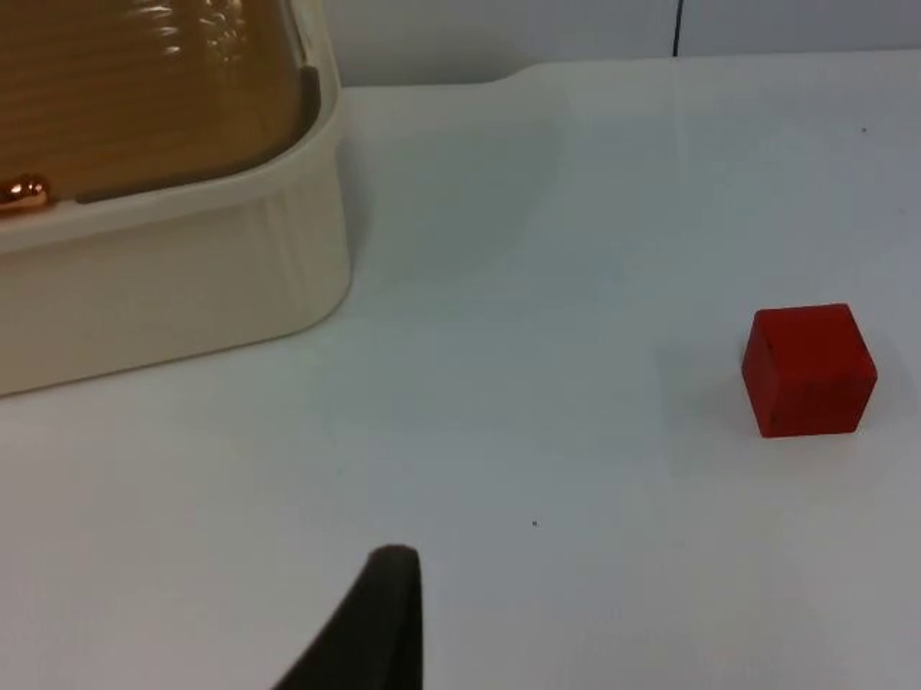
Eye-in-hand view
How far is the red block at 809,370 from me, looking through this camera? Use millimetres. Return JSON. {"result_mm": 451}
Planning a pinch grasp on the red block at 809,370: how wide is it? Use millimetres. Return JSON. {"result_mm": 71}
